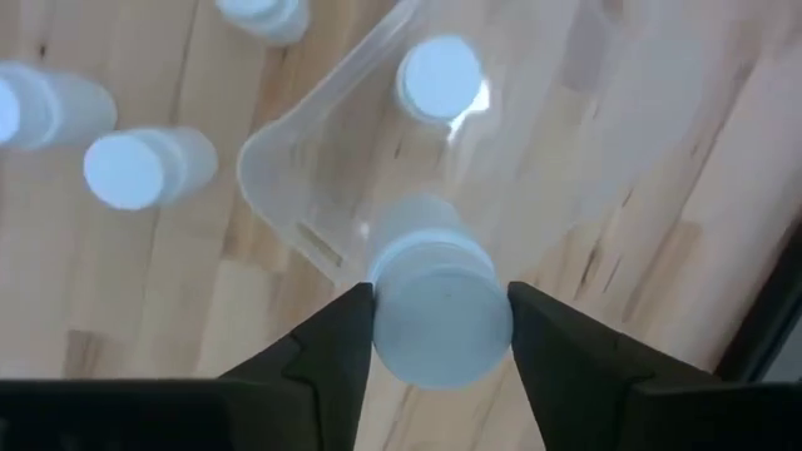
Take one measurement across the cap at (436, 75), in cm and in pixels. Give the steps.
Actual size: about 3.5 cm
Endpoints: (421, 44), (457, 116)
Size in the image = sqrt((457 - 421)^2 + (116 - 44)^2) = 80 px
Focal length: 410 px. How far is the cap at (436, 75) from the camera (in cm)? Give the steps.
Depth = focal length * actual size / size in the image = 410 * 3.5 / 80 = 17.9 cm
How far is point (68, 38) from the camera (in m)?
0.233
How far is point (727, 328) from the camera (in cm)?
32.7
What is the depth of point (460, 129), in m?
0.266
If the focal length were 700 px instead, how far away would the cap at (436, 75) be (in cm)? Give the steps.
Depth = focal length * actual size / size in the image = 700 * 3.5 / 80 = 30.6 cm
